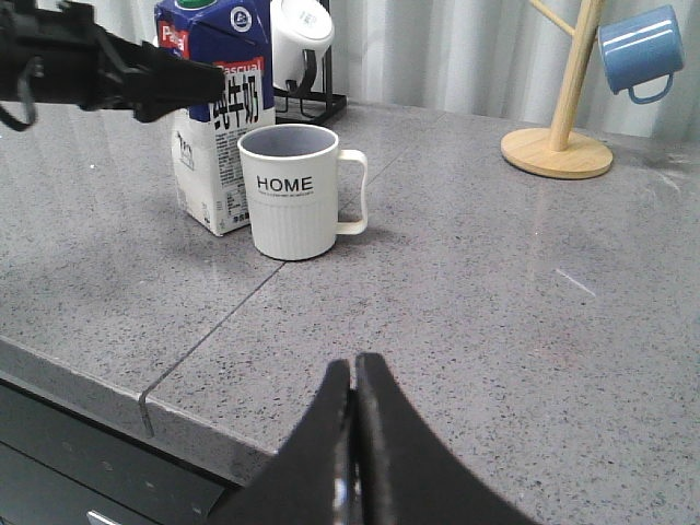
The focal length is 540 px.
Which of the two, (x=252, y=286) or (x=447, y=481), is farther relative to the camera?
(x=252, y=286)

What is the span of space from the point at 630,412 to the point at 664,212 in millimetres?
294

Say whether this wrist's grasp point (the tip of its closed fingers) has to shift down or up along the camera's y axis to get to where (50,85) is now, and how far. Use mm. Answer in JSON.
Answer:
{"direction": "up", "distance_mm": 139}

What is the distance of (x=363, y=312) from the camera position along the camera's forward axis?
0.405 m

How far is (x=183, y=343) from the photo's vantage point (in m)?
0.376

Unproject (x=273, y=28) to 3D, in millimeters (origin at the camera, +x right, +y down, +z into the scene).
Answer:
(-89, -269, 660)

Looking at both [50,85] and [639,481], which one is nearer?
[639,481]

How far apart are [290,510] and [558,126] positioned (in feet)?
2.107

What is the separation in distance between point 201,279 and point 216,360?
0.329 ft

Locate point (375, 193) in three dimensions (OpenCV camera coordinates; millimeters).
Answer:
(31, -61, 581)

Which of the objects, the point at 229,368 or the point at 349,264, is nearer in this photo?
the point at 229,368

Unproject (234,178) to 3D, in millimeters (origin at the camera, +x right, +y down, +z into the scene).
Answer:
(-101, -64, 484)

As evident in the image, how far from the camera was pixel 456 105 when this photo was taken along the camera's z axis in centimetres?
83.2

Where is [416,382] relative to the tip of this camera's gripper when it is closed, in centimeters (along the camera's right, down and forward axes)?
(4.2, 5.3, 22.9)

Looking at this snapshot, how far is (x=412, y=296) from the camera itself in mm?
423

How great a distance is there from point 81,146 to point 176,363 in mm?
457

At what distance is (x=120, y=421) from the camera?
0.355 m

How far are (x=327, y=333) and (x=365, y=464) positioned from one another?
29.8cm

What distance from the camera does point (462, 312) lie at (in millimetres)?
407

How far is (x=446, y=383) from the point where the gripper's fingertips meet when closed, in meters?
0.242

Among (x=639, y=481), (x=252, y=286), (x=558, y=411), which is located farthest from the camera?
(x=252, y=286)

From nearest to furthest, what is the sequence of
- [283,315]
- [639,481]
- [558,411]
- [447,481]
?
[447,481], [639,481], [558,411], [283,315]

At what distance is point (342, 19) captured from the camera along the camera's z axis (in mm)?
845

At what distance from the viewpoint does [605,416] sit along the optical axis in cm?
32.3

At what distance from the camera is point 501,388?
341 millimetres

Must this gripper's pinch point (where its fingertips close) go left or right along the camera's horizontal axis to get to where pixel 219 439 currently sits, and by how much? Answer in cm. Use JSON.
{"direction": "left", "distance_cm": 7.7}

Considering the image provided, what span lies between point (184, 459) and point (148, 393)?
0.160ft
